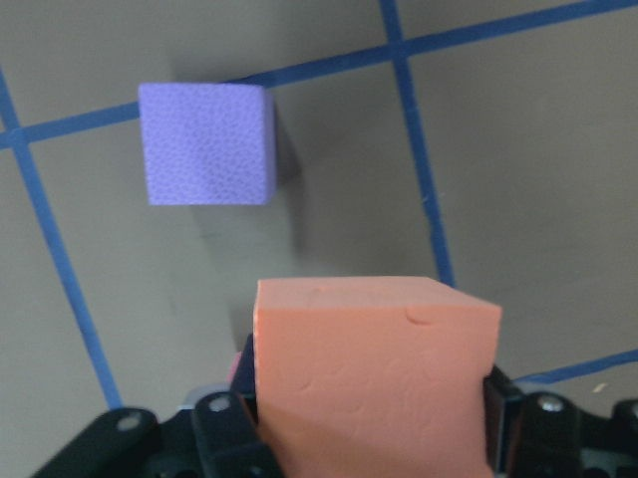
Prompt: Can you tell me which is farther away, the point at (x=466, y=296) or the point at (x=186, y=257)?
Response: point at (x=186, y=257)

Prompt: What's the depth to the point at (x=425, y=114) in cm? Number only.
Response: 28.9

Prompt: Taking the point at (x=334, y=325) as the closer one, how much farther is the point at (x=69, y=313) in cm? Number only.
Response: 17.9

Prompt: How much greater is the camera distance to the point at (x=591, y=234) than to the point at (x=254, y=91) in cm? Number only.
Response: 8.8

